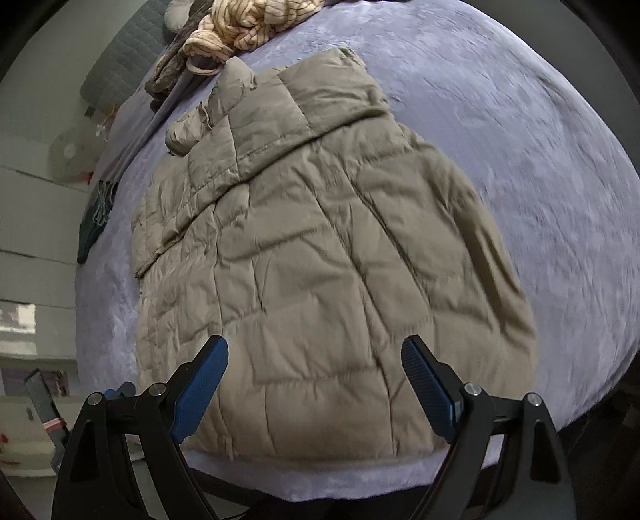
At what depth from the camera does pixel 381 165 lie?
0.209 meters

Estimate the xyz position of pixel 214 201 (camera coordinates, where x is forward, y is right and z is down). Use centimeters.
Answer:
(30.3, -13.5, -9.2)

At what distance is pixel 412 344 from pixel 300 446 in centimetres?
13.8

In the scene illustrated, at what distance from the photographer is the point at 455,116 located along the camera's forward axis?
203 millimetres

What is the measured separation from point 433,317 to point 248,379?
0.545ft

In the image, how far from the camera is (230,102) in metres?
0.330

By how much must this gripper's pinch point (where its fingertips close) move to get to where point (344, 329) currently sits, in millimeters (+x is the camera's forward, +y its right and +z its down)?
(53, 22, 10)

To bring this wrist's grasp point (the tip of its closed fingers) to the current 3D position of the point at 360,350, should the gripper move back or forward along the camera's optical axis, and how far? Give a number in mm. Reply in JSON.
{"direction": "forward", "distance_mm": 43}

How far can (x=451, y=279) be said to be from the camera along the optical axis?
162mm

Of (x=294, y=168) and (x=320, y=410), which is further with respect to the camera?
(x=294, y=168)

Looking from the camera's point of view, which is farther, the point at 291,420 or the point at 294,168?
the point at 294,168

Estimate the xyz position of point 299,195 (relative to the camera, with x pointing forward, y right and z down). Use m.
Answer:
(0.237, -0.014, -0.075)

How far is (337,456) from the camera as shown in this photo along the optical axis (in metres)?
0.147

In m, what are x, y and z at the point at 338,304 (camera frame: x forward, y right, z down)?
(0.190, 0.019, 0.028)

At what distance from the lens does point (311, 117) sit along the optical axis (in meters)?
0.239

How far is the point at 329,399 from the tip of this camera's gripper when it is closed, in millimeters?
74

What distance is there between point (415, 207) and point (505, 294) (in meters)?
0.102

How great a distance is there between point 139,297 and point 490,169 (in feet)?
2.040

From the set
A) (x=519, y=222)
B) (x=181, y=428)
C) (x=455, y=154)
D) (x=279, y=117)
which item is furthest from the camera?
(x=279, y=117)

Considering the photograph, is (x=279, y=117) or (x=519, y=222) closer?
(x=519, y=222)

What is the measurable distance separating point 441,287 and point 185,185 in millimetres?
373

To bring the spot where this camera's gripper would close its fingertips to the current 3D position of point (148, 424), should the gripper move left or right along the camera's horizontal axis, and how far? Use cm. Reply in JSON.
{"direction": "left", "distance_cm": 5.1}

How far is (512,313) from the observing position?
130 mm

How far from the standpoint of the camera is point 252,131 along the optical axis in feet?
0.879

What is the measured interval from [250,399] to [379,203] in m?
0.208

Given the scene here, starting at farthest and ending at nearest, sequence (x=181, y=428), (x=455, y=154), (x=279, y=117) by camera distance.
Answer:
(x=279, y=117) > (x=455, y=154) > (x=181, y=428)

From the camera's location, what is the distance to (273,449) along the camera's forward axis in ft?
0.551
